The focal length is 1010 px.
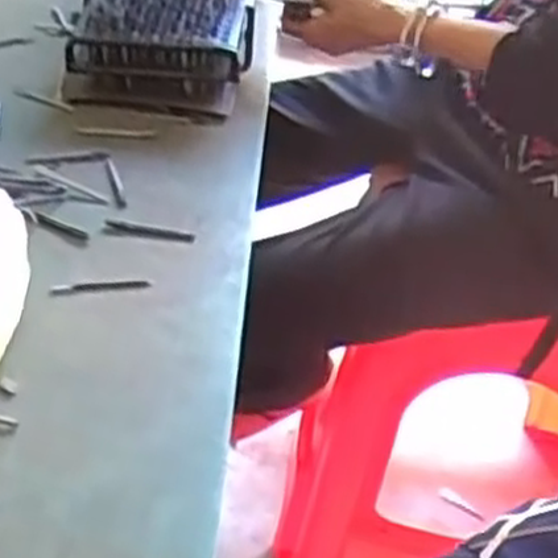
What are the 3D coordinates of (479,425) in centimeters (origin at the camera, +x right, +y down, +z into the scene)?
(30.5, 22.4, 155.9)

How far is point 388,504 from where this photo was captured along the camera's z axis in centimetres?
141.2

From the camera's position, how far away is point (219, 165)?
2.753ft

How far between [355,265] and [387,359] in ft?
0.406

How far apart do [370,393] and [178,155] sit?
33.3 cm

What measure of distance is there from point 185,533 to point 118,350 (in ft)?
0.520

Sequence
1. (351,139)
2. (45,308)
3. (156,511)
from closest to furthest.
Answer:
(156,511) < (45,308) < (351,139)

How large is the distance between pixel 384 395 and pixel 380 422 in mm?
41

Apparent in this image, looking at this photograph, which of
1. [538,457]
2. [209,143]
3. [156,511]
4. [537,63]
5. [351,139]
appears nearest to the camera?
[156,511]

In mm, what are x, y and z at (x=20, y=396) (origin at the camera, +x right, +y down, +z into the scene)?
(-154, 70, 591)

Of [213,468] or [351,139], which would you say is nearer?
[213,468]

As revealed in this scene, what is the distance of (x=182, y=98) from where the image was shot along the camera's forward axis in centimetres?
90.1

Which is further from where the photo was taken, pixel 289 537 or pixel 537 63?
pixel 289 537

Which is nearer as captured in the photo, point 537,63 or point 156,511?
point 156,511

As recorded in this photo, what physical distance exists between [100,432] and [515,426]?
1.095 metres

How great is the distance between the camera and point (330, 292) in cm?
89.1

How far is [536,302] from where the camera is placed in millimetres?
926

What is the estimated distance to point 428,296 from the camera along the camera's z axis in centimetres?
90.3

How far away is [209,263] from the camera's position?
2.402 ft

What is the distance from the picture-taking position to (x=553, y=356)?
0.990 m

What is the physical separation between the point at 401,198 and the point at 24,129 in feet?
1.120

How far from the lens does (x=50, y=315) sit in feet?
2.173

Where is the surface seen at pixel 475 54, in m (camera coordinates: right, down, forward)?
(0.179, -0.204, 0.946)
